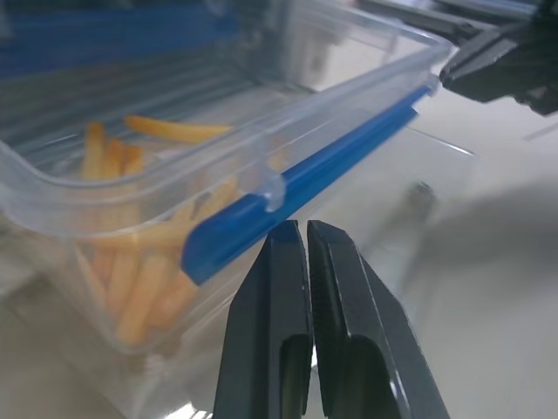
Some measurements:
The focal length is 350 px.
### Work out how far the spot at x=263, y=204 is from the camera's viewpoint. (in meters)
0.098 m

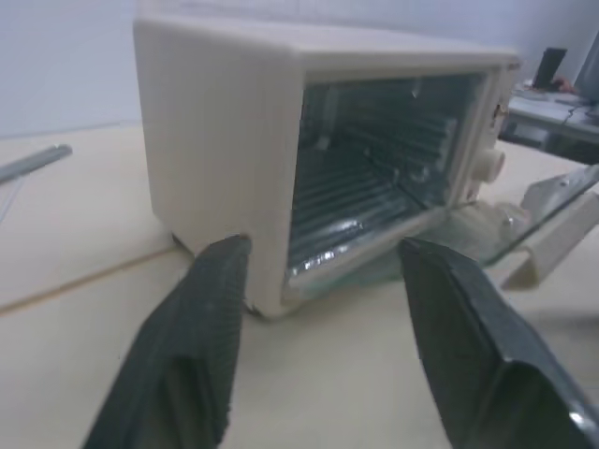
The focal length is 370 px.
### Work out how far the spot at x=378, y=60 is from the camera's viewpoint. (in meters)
0.177 m

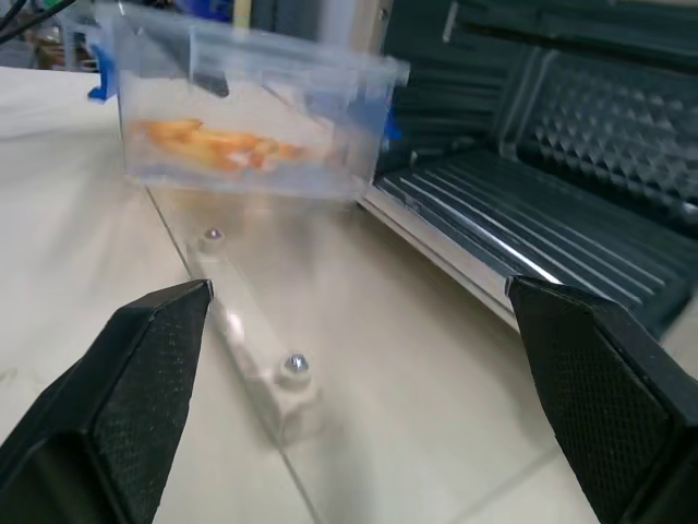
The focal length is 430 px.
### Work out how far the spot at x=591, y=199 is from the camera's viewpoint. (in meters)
0.389 m

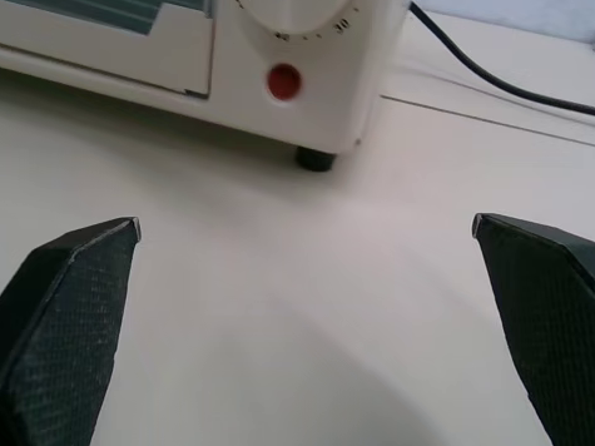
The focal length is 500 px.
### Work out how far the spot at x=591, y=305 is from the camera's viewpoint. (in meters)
0.068 m

